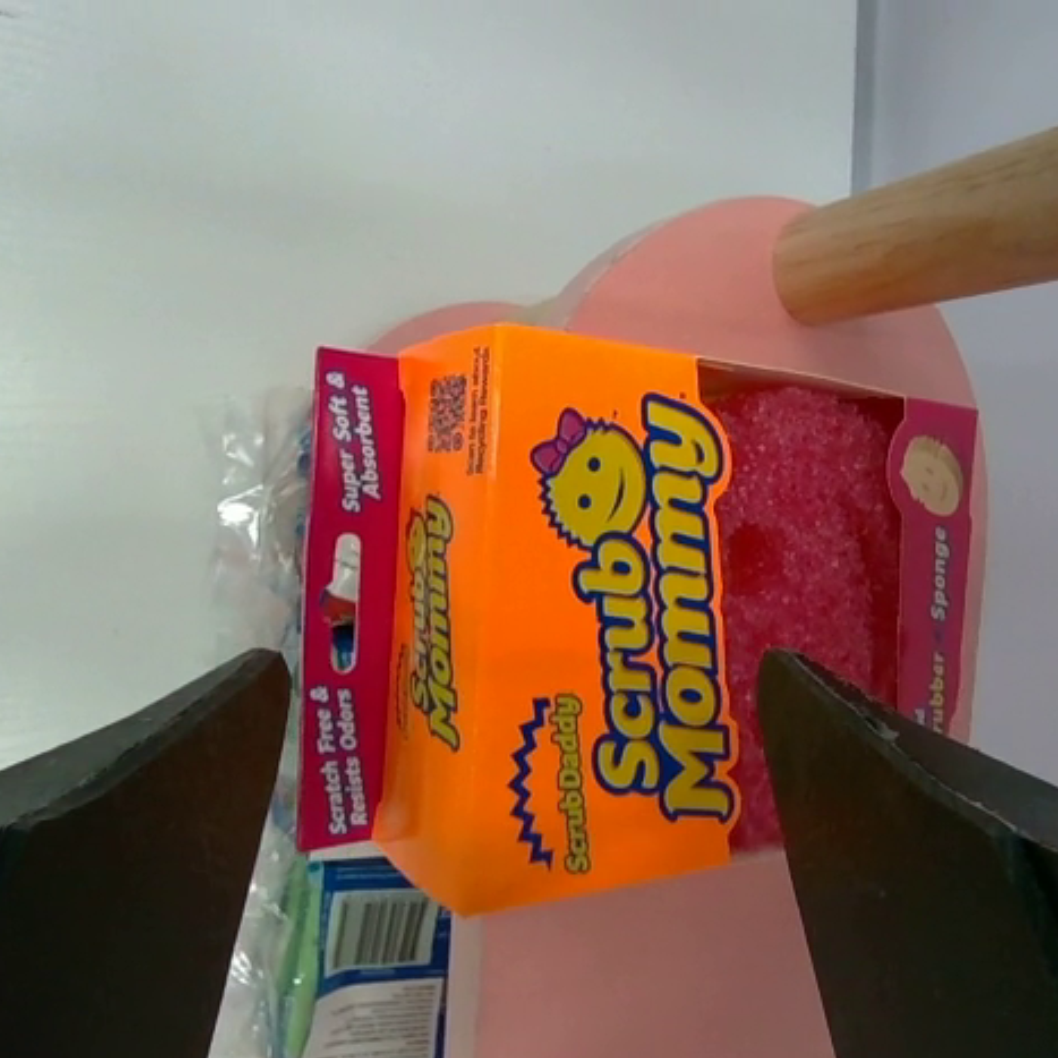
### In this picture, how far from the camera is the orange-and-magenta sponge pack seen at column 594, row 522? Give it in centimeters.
15.9 centimeters

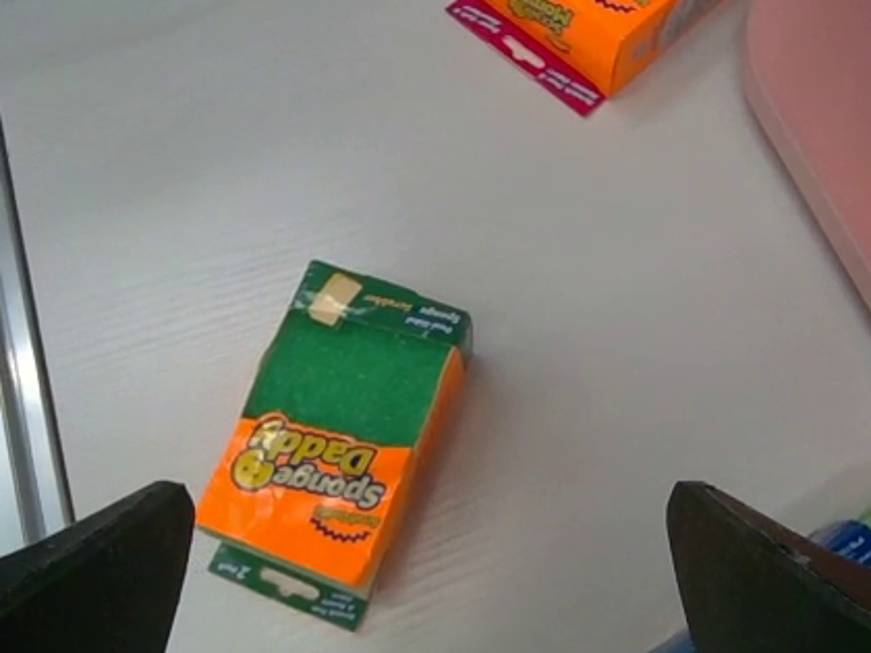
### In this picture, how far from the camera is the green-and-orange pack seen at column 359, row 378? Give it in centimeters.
31.5 centimeters

